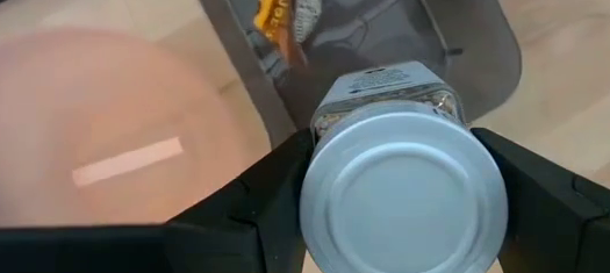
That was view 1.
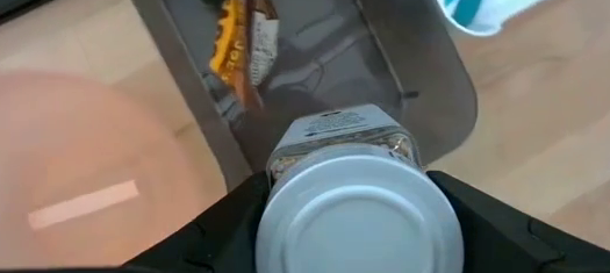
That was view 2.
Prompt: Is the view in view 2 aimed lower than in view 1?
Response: no

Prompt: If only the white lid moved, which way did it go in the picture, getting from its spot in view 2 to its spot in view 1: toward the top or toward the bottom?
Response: toward the top

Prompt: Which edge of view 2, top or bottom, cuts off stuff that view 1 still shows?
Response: bottom

